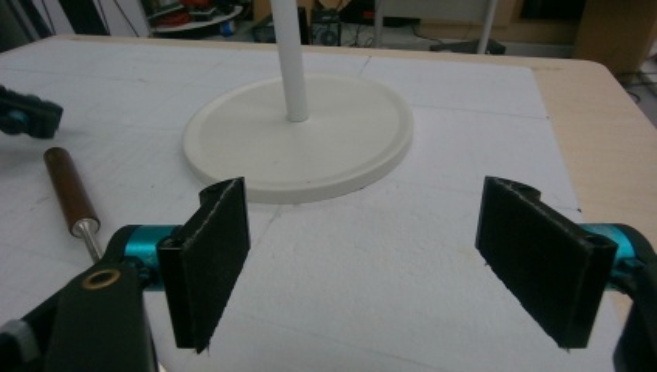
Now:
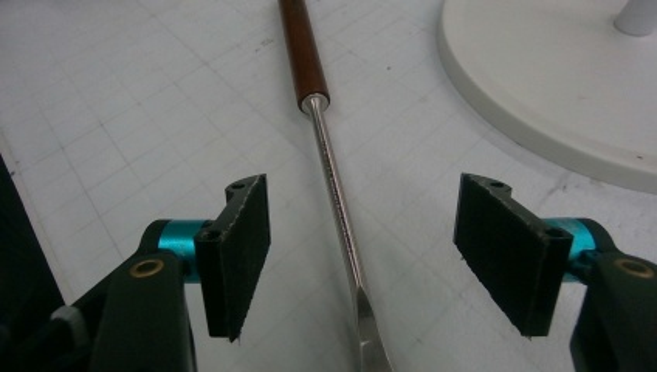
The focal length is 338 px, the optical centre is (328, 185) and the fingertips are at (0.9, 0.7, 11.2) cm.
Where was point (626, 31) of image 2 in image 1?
[295, 120]
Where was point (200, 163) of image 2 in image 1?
out of view
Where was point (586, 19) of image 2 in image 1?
[273, 119]
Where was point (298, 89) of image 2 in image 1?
[68, 222]
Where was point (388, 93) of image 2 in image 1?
[153, 202]
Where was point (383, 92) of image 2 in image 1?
[149, 202]
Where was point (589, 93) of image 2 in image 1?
[279, 158]
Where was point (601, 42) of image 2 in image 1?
[283, 129]
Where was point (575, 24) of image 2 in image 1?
[267, 124]
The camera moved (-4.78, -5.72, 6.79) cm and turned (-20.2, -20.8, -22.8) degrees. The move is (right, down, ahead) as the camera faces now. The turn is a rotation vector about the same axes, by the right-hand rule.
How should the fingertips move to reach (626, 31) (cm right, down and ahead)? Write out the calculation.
In image 1: (295, 120)
Lens distortion: small
Without the rotation = (295, 120) rotated by (20.2, 20.8, 22.8) degrees = (484, -6)
Shift in x = 484 - 626 = -142 px
Pixels from centre = 484 - 328 = 156 px
Depth = (focal length * move right - pixels from centre * move ahead) / shift = (338 * (-4.78) - 156 * 6.79) / (-142) = (-1615.64 - 1059.24) / (-142) = -2674.88 / (-142) = 18.8 cm
Right of the camera ≈ 16.7 cm
Down from the camera ≈ -8.7 cm
From the fingertips = (right, down, depth) - fingertips = (16.7, -8.7, 18.8) - (0.9, 0.7, 11.2) = (15.8, -9.4, 7.6) cm
Between the fingers? no
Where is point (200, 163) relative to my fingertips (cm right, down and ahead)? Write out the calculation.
In image 1: out of view, so can't triangulate
Depth by eye ≈ 17.3 cm
Right of the camera = (x - centre x) * depth / focal length = (200 - 328) * 17.3 / 338 = -6.6 cm
Down from the camera = (y - centre y) * depth / focal length = (163 - 185) * 17.3 / 338 = -1.1 cm
From the fingertips = (right, down, depth) - fingertips = (-6.6, -1.1, 17.3) - (0.9, 0.7, 11.2) = (-7.5, -1.8, 6.1) cm
Between the fingers? no
